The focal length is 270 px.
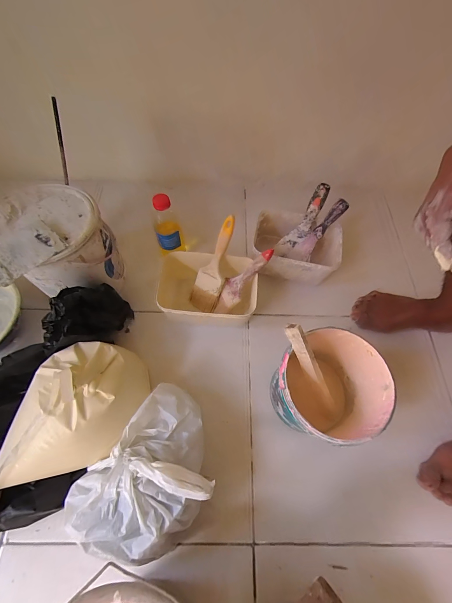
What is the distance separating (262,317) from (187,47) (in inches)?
18.51

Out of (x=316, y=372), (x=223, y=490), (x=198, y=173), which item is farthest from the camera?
(x=198, y=173)

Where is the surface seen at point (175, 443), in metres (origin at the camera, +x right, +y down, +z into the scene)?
(-0.078, 0.217, 0.414)

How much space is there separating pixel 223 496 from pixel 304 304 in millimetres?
409

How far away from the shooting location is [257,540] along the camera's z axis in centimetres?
44.1

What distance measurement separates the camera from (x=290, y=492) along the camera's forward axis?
477 mm

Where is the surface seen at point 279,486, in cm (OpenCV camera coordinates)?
(9.5, 32.8, 47.9)

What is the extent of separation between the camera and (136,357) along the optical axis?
554mm

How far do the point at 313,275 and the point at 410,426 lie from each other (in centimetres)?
35.0

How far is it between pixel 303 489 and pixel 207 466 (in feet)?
0.574

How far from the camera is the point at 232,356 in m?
0.583

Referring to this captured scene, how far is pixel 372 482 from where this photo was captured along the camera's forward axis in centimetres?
48.8

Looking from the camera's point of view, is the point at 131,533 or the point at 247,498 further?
the point at 247,498

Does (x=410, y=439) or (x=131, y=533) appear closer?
(x=131, y=533)

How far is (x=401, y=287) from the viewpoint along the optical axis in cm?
66.2

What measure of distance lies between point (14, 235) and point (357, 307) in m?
0.669

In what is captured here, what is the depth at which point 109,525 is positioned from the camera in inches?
13.83

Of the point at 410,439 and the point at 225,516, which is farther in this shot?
the point at 410,439

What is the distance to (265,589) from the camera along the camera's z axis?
1.366 feet

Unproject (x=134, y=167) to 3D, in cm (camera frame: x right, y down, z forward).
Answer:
(-23.7, -34.7, 69.9)

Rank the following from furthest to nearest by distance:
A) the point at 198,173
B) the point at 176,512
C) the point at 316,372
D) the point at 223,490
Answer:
the point at 198,173 → the point at 223,490 → the point at 316,372 → the point at 176,512

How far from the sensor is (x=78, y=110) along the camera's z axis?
1.672 ft

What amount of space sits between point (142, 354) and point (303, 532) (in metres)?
0.421
